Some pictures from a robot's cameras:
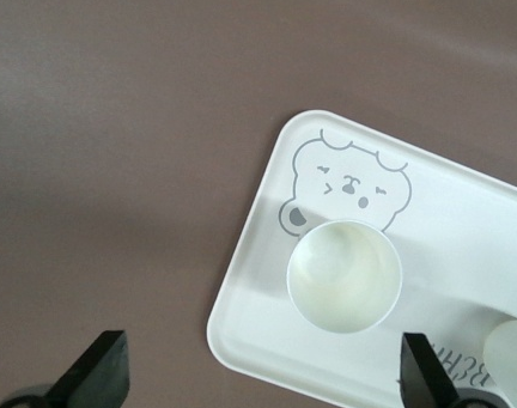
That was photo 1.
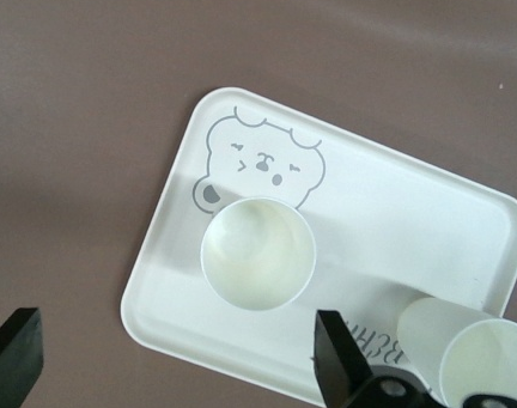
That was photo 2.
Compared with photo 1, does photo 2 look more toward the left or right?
Right.
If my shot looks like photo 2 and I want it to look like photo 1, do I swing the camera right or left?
Left.
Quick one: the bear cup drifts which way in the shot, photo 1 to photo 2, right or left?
Left.
